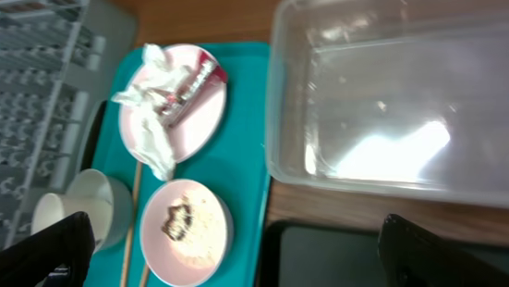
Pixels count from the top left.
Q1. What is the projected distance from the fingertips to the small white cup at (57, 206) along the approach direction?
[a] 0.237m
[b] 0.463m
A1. [a] 0.237m

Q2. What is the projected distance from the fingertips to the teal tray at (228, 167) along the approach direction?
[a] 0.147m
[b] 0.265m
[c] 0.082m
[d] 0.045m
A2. [b] 0.265m

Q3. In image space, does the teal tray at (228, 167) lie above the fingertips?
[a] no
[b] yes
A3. [b] yes

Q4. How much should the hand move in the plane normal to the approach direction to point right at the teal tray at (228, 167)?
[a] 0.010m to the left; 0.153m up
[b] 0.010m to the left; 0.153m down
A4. [b] 0.010m to the left; 0.153m down

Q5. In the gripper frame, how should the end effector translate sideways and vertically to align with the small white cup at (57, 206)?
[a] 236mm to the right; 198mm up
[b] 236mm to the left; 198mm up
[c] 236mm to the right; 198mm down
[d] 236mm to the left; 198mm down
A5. [d] 236mm to the left; 198mm down

